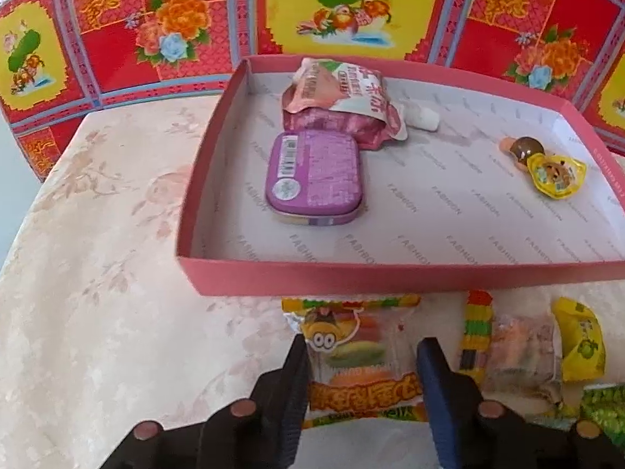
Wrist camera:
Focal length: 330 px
quick one: does the purple tin at (x=314, y=176) move right or left to get to the pink tray at (x=451, y=205)?
right
Would the purple tin at (x=314, y=176) be narrow enough to fit between fingers spread 4 in apart? Answer yes or no.
yes
Is the pink tray at (x=451, y=205) down or up from the burger gummy packet at (x=360, y=348) as it appears in the image?
up
